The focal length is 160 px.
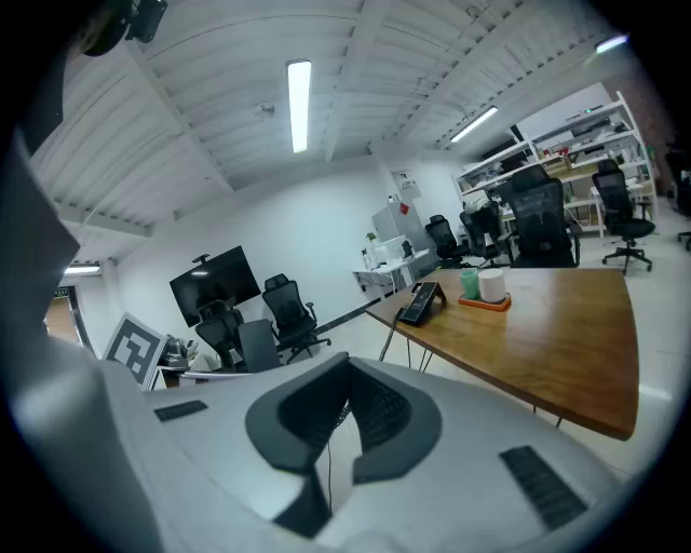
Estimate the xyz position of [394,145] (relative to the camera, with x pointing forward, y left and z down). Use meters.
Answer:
(2.591, -0.892, -2.499)

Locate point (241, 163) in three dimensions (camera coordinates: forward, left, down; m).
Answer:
(1.778, 1.505, -1.562)

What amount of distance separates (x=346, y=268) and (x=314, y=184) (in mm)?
1467

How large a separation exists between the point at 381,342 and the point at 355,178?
2.561 m

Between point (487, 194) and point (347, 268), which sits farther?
point (347, 268)

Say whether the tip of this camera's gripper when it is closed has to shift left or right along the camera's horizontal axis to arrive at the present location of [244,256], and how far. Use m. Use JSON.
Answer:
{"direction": "left", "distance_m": 1.330}

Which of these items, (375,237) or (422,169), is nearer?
(375,237)

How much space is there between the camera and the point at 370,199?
8.598ft

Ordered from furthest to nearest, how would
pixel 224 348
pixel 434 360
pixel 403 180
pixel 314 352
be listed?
pixel 403 180, pixel 314 352, pixel 224 348, pixel 434 360

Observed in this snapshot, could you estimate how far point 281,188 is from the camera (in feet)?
7.493

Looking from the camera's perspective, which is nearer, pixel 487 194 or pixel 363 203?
pixel 487 194

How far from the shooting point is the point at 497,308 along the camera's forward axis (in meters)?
0.382

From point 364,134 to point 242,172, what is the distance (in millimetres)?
2070

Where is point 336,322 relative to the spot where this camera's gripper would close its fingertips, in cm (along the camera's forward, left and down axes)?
(241.9, 18.5, 71.1)

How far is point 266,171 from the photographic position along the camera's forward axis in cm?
218.3

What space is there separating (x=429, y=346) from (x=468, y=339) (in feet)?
0.354

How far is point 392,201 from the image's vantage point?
7.318 feet

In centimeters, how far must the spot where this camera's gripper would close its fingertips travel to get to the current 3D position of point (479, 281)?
53.3

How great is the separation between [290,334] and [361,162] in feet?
9.742

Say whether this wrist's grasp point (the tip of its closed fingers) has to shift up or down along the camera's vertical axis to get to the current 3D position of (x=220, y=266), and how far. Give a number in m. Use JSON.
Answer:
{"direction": "up", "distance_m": 0.161}

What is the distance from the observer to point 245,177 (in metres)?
2.090

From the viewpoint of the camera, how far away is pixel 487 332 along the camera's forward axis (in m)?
0.336

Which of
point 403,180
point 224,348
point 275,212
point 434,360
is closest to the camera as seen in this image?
point 434,360

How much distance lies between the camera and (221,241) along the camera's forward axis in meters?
2.087

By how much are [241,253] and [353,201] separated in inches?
73.64

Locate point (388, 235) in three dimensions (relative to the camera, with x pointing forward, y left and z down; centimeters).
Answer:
(238.2, -60.1, -58.4)

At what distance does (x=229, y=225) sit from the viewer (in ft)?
6.902
